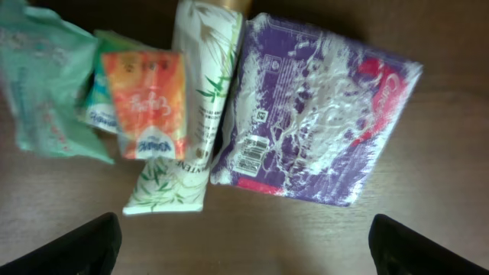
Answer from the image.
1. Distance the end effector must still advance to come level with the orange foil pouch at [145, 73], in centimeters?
Around 8.3 cm.
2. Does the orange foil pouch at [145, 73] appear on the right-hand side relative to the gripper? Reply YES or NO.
NO.
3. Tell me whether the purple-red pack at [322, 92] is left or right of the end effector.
Right.
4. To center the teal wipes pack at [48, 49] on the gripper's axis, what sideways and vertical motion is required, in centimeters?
Left by 12.7 cm / up by 5.7 cm.
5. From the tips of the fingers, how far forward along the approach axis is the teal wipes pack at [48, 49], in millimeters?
Around 97 mm.
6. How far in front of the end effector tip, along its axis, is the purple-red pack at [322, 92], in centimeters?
Around 8.8 cm.
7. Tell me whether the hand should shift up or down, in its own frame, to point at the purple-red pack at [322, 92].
Up.
